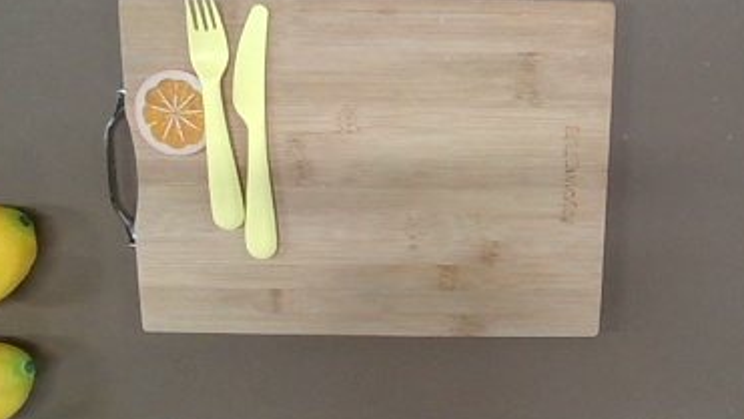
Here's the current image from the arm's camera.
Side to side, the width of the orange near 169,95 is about 45 mm.
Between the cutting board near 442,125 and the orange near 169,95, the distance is 183 mm.
